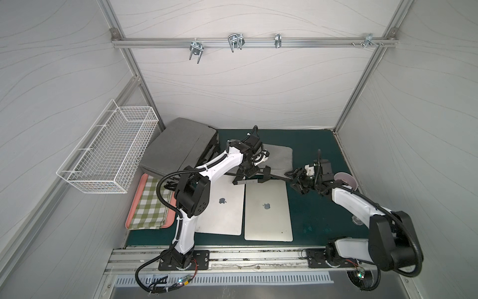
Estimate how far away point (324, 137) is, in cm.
127.0
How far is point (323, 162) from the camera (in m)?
0.706
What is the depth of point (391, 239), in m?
0.432
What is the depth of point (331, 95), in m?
1.072
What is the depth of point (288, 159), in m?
1.005
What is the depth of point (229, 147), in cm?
65.3
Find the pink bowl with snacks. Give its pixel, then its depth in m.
(343, 175), 0.959 m
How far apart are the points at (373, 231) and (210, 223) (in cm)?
63.0
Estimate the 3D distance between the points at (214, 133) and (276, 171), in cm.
45.3
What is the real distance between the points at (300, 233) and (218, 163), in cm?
53.4
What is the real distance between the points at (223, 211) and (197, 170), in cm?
41.4
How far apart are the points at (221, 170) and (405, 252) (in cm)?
50.7
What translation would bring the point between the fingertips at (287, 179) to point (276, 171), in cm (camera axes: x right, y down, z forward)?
-5.6, -3.7, 0.8
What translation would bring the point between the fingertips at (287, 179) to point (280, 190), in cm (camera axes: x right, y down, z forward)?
-2.5, 6.9, 5.3
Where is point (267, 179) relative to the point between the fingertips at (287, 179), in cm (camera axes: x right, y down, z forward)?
-9.7, 0.6, 2.6
